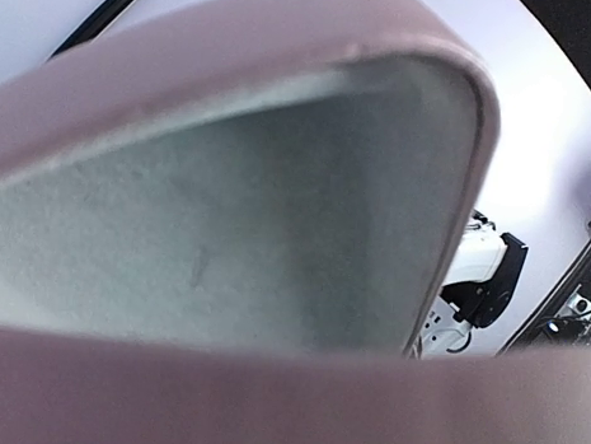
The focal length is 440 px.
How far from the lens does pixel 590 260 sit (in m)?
0.768

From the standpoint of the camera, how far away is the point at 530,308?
0.774 metres

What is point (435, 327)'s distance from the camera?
49.8 cm

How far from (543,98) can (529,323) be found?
0.447 meters

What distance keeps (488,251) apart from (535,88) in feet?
1.724

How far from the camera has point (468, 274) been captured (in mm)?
430

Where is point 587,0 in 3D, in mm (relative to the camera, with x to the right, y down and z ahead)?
(1830, -1351, 2049)

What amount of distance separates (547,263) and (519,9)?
520 millimetres

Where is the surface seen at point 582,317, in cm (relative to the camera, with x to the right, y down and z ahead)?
(58.0, 19.0, 73.6)

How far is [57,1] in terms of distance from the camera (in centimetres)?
59.0

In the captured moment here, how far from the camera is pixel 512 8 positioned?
75.0cm

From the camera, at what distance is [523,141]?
763 mm

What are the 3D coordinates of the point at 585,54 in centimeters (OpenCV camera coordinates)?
(174.2, -98.7, 208.3)

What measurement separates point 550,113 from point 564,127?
43 mm

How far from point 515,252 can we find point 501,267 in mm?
23

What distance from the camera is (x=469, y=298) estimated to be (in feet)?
1.563

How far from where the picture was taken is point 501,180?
2.515 feet
